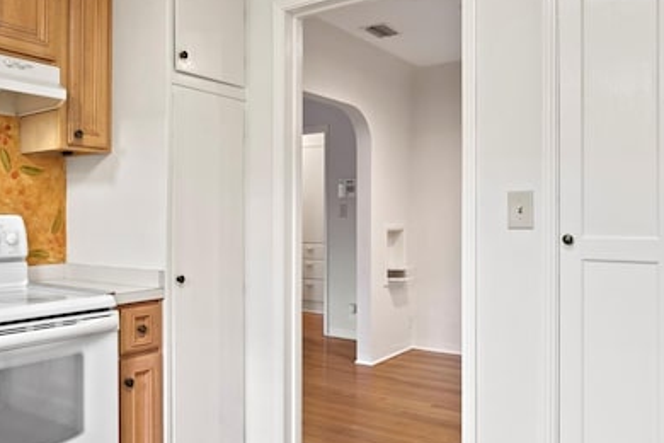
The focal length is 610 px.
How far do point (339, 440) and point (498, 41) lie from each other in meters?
2.18

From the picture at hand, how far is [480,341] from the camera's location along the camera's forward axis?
2.11 metres

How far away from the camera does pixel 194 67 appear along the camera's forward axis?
240cm

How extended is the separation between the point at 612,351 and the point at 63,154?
2201mm

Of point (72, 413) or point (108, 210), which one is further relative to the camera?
point (108, 210)

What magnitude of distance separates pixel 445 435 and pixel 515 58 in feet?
6.99

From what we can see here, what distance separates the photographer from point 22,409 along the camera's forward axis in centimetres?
177

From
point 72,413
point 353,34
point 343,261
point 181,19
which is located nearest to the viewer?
point 72,413

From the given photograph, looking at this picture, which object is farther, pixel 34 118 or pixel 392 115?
pixel 392 115

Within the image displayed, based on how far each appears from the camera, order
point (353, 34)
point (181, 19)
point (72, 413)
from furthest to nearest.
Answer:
point (353, 34)
point (181, 19)
point (72, 413)

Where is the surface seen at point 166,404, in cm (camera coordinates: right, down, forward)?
(-63, 70, 231)

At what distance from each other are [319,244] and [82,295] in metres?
5.24

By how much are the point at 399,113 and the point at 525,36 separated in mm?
3259

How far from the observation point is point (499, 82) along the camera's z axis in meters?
2.06

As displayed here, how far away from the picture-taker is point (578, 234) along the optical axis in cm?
194

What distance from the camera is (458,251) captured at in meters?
5.19

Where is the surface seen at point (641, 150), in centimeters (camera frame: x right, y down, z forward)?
(90, -21, 184)

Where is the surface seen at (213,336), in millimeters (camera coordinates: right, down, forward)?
(-490, 473, 2503)

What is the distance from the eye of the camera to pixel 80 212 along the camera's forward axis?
101 inches

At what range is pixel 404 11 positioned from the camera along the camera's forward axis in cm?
388

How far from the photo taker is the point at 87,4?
2.39 m

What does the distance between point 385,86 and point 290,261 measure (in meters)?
2.80

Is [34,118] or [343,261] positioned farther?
[343,261]
